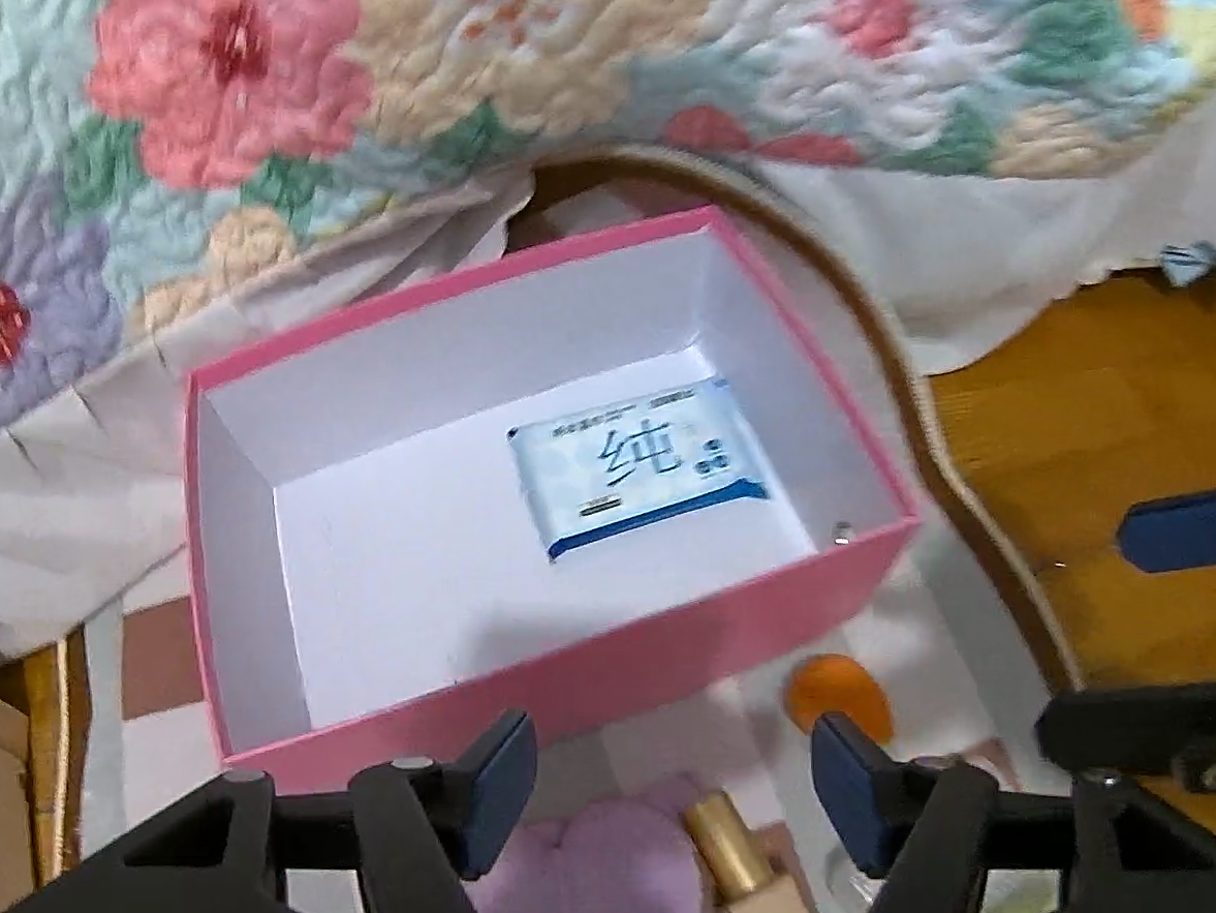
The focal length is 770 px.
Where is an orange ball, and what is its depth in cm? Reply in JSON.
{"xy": [833, 681], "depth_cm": 33.2}
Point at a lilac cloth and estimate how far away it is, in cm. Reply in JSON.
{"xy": [615, 873], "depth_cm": 29.6}
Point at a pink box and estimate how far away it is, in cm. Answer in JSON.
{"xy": [379, 597], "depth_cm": 38.0}
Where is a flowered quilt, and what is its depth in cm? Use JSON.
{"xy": [92, 121], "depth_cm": 25.0}
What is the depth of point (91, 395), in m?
0.318
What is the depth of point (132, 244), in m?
0.300
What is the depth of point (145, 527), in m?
0.370
